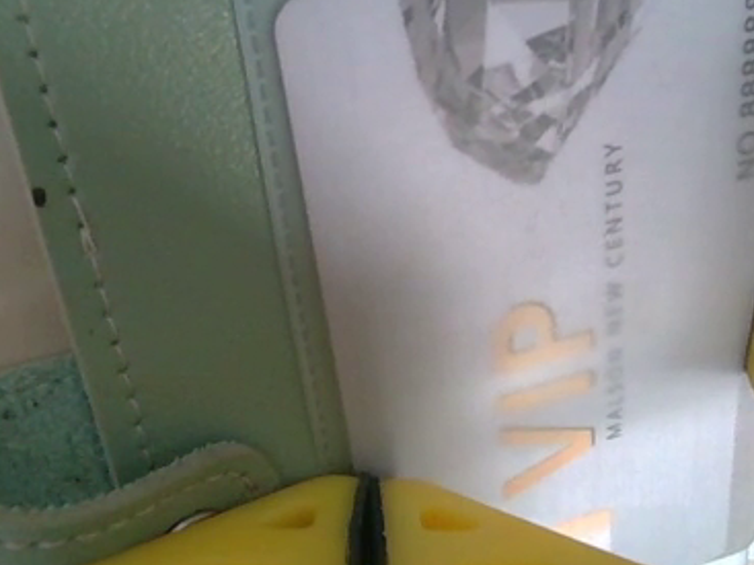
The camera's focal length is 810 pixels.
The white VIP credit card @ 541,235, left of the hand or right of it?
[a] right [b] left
a
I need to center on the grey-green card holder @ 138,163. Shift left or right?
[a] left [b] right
a
